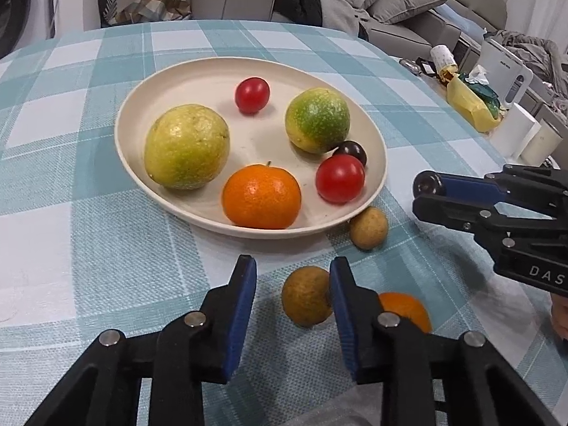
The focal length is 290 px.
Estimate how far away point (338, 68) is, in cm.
36.8
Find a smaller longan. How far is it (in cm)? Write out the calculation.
Location: (370, 227)
Opposite edges: (352, 241), (386, 217)
Apparent size = √((386 - 352)² + (241 - 217)²) = 42 px
Actual size ≈ 2.5 cm
Depth = focal length × actual size / apparent size = 290 × 2.5 / 42 = 17.3 cm
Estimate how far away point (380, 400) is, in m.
0.112
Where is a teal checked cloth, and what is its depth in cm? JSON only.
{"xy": [52, 250], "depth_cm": 11.6}
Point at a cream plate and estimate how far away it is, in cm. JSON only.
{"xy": [208, 82], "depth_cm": 24.3}
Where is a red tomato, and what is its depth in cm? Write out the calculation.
Location: (339, 180)
Opposite edges: (315, 178), (364, 178)
Apparent size = 364 - 315 = 49 px
Actual size ≈ 3.0 cm
Depth = focal length × actual size / apparent size = 290 × 3.0 / 49 = 17.8 cm
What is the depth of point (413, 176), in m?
0.243
